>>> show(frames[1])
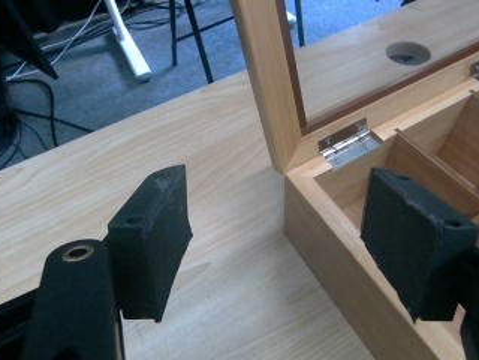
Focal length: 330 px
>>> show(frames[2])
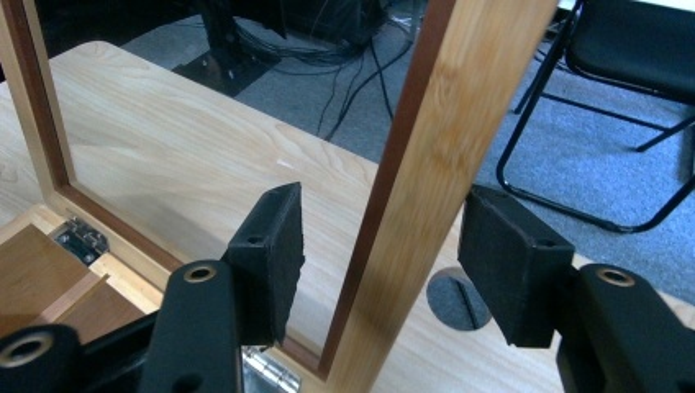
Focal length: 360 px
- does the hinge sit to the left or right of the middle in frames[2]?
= left
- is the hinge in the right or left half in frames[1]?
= right
